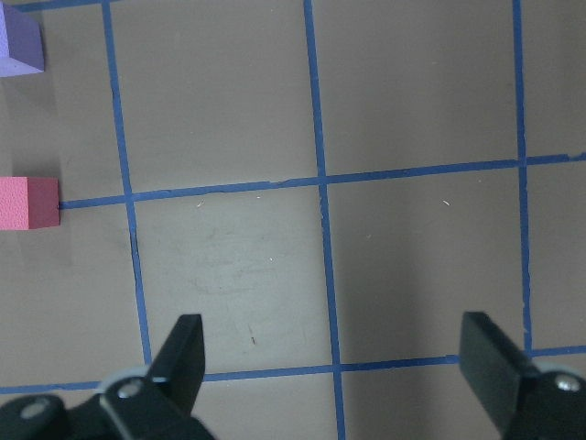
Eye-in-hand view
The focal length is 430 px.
Camera-to-pink block at <29, 199> range? Round it. The depth is 48 centimetres.
Give the lateral move that would center the gripper on the pink block at <29, 199>. Round it. 32 centimetres left.
